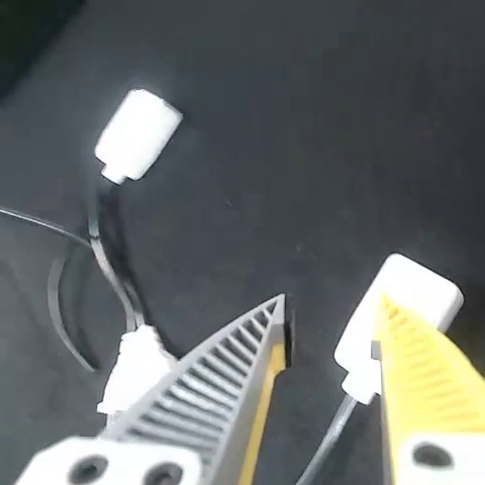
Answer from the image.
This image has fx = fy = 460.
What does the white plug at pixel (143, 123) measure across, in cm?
approx. 3.5 centimeters
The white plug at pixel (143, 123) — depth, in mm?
approx. 262 millimeters
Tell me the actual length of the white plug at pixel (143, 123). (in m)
approx. 0.056 meters
